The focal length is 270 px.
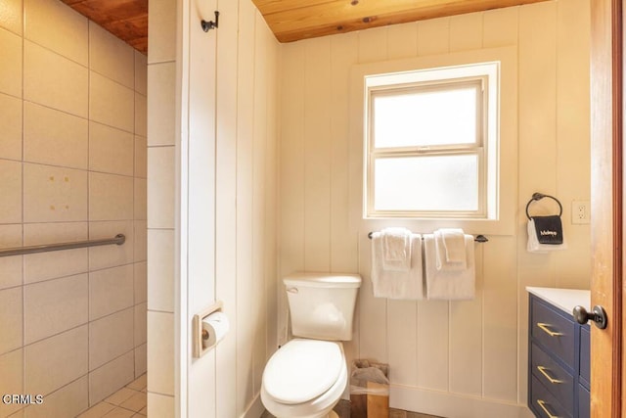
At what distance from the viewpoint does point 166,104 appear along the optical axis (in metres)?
0.98

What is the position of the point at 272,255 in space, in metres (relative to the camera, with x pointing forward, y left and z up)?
(1.77, 0.27, -0.30)

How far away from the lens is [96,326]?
5.53 feet

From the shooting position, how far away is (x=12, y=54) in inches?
51.7

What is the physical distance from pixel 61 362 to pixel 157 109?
156 cm

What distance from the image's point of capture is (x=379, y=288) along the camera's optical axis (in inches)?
60.7

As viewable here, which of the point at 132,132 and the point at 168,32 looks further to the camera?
the point at 132,132

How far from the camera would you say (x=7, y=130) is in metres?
1.29

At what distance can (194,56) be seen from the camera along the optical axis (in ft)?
3.31

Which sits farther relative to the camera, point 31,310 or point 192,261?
point 31,310

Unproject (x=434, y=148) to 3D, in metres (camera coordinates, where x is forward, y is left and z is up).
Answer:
(1.72, -0.78, 0.39)

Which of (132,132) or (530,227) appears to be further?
(132,132)

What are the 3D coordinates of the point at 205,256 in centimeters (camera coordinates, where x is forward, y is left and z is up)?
(110, 44, -20)

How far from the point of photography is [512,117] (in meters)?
1.48

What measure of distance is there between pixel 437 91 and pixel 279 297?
1707 mm

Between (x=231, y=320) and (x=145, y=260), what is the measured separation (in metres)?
1.13

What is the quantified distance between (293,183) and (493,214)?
4.02 feet

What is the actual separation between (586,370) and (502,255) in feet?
2.01

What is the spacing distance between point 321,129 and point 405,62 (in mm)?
639

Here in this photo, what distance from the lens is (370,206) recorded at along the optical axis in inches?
70.9

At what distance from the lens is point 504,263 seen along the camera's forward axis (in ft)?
4.97

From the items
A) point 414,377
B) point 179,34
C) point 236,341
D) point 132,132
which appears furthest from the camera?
point 132,132

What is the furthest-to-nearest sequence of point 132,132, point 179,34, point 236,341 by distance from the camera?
1. point 132,132
2. point 236,341
3. point 179,34
